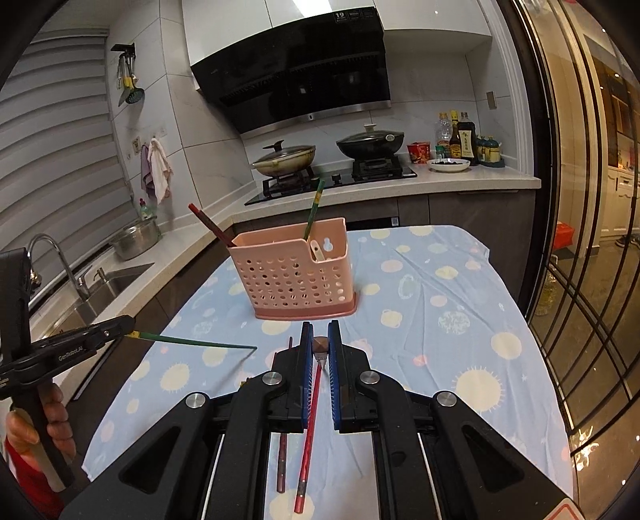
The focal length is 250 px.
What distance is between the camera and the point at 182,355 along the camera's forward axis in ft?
1.251

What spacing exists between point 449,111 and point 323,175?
0.845m

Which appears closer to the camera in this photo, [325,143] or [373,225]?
[373,225]

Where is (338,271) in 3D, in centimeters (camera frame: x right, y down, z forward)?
(2.5, 0.4, 36.7)

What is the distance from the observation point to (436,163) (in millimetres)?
964

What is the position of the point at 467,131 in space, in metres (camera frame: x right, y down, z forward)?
(0.682, -0.641, 0.880)

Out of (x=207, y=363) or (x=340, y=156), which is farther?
(x=340, y=156)

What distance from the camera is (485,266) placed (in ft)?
1.389

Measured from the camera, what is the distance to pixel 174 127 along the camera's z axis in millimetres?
814

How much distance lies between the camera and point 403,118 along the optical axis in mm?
1156

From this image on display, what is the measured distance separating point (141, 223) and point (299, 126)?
100.1cm

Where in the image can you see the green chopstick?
(192,341)

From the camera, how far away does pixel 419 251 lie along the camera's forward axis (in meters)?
0.523

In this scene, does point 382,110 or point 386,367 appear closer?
point 386,367

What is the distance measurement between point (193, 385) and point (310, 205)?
0.749 m

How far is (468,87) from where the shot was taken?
0.951 m

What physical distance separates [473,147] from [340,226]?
1021 millimetres

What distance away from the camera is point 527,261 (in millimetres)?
863
